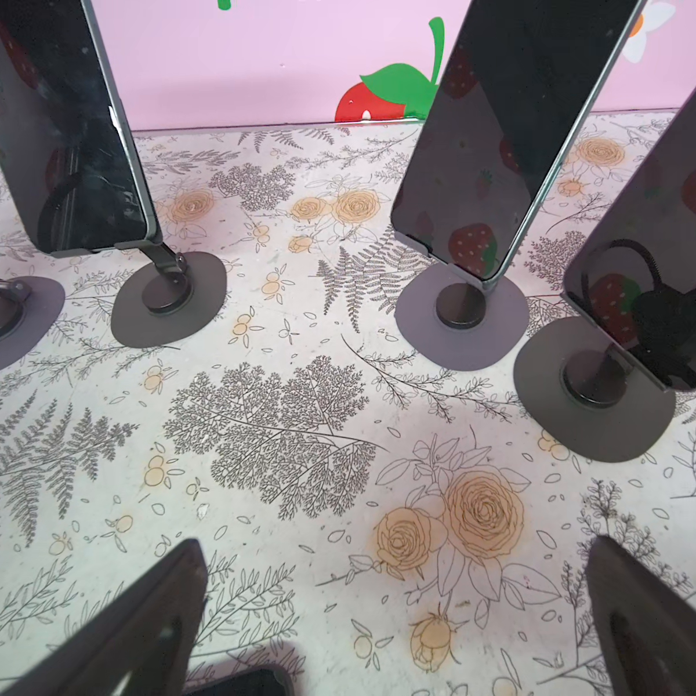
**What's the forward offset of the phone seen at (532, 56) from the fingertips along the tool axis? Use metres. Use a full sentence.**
In the gripper's forward direction, the gap from the tips to the phone seen at (532, 56) measures 0.137 m.

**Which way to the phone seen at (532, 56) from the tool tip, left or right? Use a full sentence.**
In this image, the phone seen at (532, 56) sits on the gripper's right.

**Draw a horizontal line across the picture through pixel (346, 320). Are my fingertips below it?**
Yes.

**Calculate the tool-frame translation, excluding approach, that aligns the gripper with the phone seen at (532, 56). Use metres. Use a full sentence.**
To center the phone seen at (532, 56) on the tool axis, the gripper moves 0.061 m right and 0.113 m up.

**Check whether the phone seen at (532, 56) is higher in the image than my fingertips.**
Yes.

